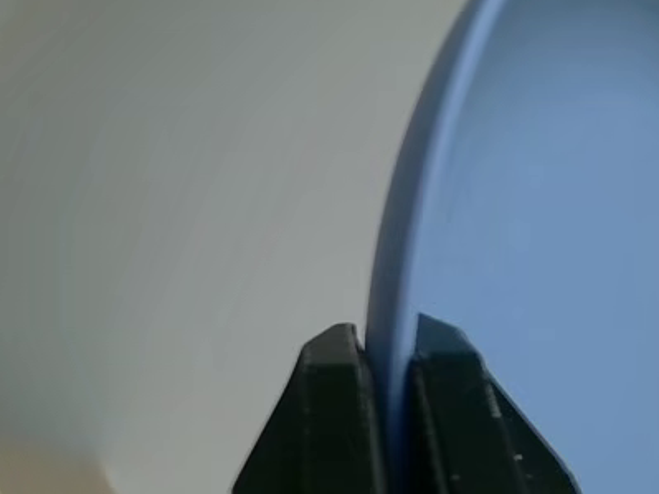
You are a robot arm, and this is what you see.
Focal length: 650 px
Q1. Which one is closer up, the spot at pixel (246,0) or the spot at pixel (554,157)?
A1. That would be the spot at pixel (554,157).

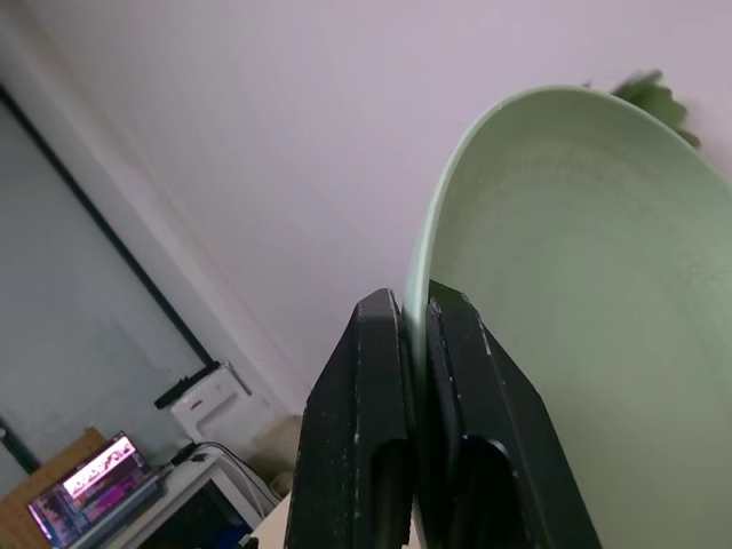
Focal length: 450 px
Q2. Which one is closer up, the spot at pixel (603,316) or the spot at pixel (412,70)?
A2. That would be the spot at pixel (603,316).

